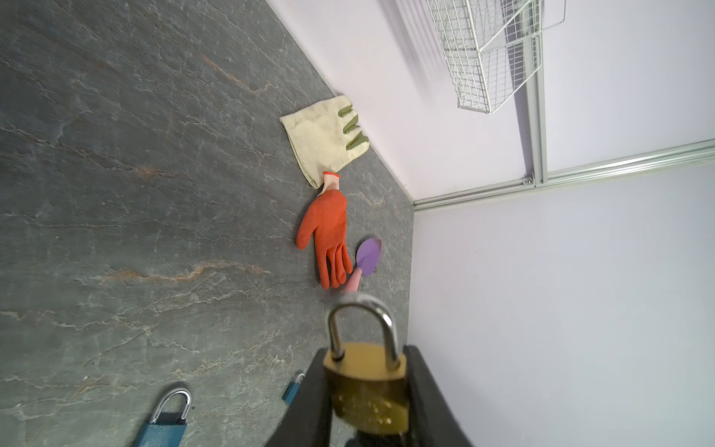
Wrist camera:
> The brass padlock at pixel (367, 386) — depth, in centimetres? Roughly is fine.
roughly 7 cm
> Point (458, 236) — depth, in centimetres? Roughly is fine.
roughly 83 cm
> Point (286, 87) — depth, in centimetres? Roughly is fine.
roughly 45 cm
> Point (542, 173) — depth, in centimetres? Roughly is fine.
roughly 70 cm
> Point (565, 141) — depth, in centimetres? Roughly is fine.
roughly 64 cm
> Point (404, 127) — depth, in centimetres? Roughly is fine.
roughly 68 cm
